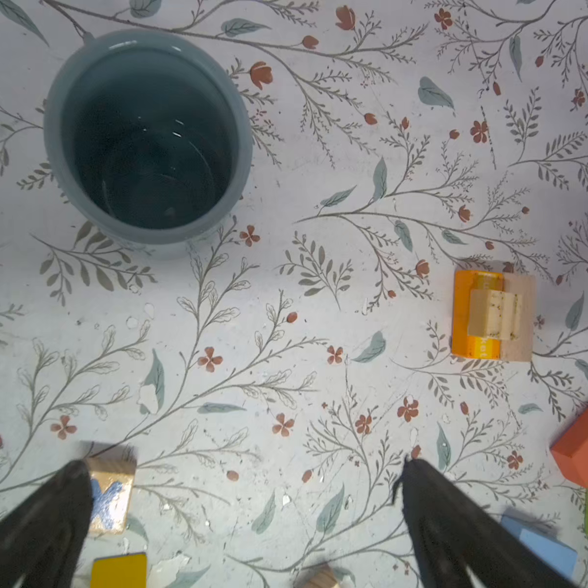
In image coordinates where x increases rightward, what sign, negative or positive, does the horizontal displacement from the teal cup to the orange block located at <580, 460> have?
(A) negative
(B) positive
B
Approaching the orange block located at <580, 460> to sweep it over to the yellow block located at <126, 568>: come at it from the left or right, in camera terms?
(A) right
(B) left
A
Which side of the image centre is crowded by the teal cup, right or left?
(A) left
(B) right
A
